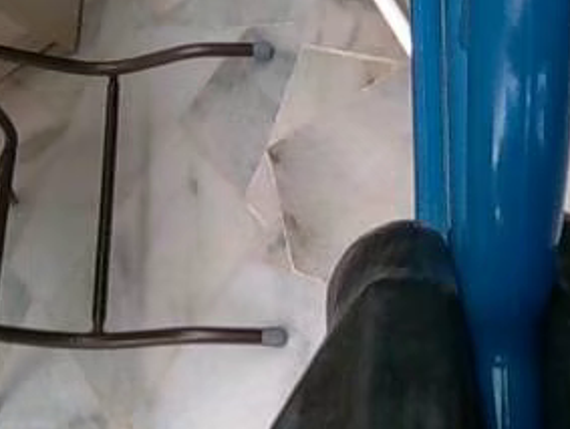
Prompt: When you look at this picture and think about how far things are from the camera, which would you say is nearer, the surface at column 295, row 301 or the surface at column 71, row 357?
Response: surface at column 295, row 301

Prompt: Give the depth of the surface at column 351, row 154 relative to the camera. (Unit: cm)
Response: 107.0

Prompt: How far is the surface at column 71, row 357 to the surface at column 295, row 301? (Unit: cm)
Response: 45.8

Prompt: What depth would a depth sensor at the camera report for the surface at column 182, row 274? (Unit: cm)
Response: 120.5

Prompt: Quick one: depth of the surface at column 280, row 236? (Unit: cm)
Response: 110.1

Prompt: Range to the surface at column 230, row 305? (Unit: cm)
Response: 111.9

